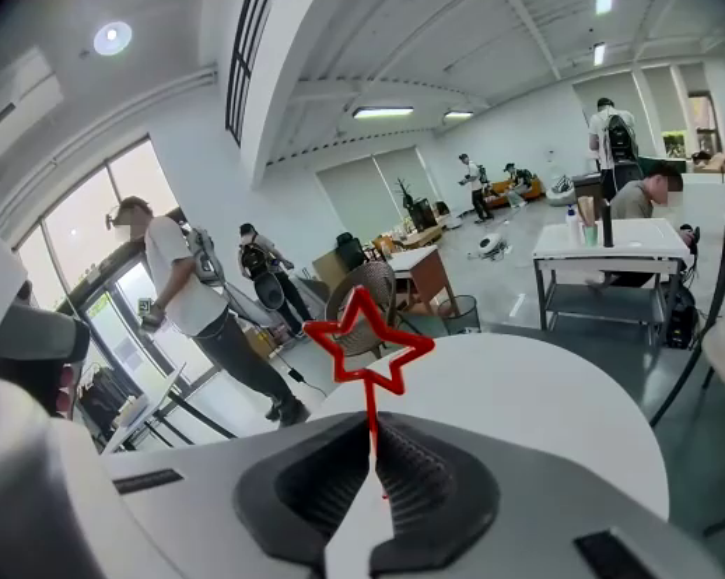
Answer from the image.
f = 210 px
> How far away from the viewer does pixel column 441, row 241 sit?
a: 4.4m b: 2.1m
a
> Between pixel column 428, row 232 and pixel column 554, row 295, what's closest to the camera?
a: pixel column 428, row 232 b: pixel column 554, row 295
b
> Determine the distance from pixel column 554, row 295 to pixel column 428, row 232.
a: 5.9m b: 3.7m
b
> Depth reading at pixel column 272, row 150?
a: 3.0m b: 5.5m c: 10.0m d: 1.6m
a
> Pixel column 290, row 174 and pixel column 192, row 362: which one is nearer to the camera?
a: pixel column 192, row 362 b: pixel column 290, row 174
a
